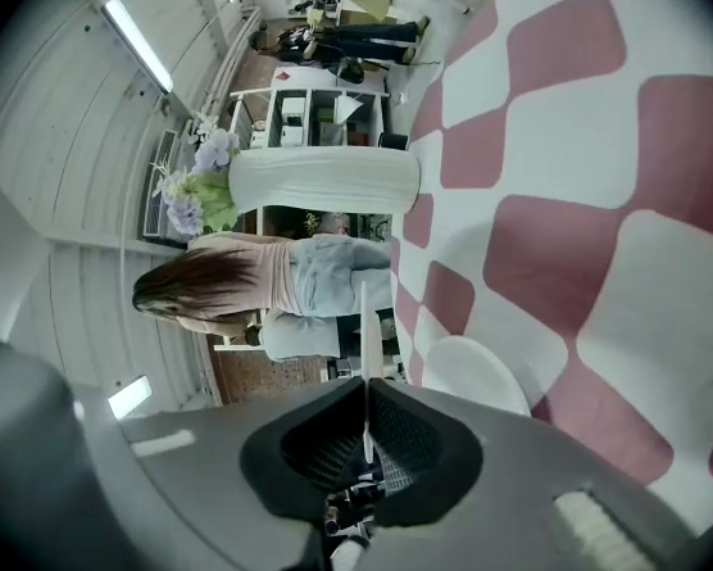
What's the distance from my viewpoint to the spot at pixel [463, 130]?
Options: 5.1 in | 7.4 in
5.1 in
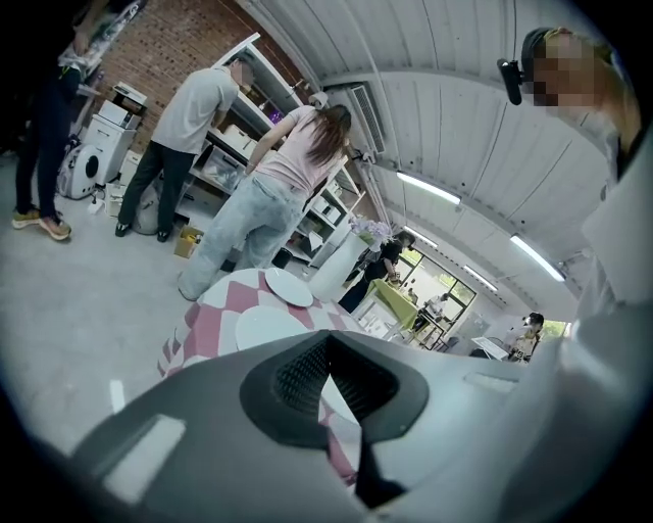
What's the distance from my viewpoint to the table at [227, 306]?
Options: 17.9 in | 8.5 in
8.5 in
